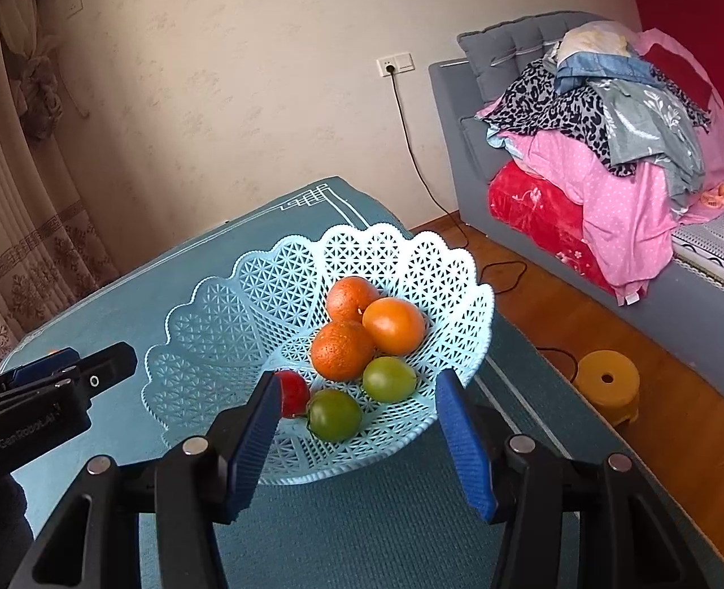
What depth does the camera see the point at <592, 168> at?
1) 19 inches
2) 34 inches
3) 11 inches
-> 2) 34 inches
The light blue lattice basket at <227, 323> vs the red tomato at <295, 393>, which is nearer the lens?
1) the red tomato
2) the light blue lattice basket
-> 1) the red tomato
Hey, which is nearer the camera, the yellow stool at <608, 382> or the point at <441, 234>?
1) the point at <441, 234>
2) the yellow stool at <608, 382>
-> 2) the yellow stool at <608, 382>
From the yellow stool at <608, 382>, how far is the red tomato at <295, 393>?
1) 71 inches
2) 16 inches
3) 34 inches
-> 3) 34 inches
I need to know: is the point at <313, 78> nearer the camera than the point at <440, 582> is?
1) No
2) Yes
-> 1) No
